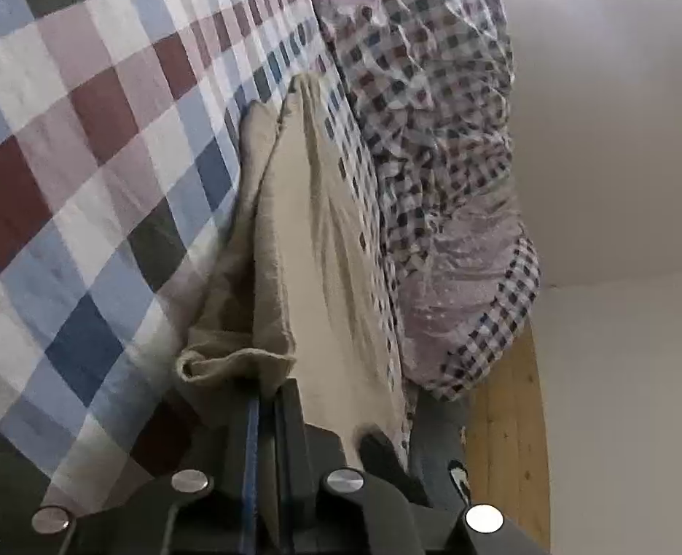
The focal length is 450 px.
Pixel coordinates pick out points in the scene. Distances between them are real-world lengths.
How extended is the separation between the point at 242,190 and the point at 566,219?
1619mm

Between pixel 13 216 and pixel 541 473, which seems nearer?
pixel 13 216

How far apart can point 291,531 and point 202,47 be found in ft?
0.676

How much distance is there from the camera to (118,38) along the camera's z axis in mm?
118

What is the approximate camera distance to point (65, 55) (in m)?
0.097

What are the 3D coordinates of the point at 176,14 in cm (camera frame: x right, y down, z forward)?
(-6.4, -11.1, 15.6)

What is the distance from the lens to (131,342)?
0.129 m

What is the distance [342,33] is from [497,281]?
70.0 cm

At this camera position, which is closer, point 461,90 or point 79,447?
point 79,447

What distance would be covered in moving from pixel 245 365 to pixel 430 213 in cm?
82.4

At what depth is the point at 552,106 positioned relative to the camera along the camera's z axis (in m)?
1.262

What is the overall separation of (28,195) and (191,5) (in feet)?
0.496

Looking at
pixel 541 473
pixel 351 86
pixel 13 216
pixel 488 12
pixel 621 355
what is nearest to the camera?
pixel 13 216

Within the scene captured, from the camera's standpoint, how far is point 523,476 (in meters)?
1.179

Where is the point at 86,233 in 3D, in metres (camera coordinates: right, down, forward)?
(-0.070, -0.013, 0.110)

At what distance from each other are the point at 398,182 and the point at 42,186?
28.54 inches

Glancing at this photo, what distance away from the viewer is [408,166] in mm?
795

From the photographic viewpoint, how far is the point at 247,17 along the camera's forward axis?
27.7 cm

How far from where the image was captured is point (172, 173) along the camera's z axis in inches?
5.90

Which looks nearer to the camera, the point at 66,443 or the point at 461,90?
the point at 66,443

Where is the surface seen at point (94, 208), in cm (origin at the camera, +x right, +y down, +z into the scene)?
(-6.9, -2.0, 11.2)

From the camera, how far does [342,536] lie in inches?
2.82

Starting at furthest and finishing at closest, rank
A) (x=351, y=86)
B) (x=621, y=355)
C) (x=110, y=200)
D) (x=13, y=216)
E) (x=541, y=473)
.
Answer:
(x=621, y=355) > (x=541, y=473) > (x=351, y=86) > (x=110, y=200) > (x=13, y=216)
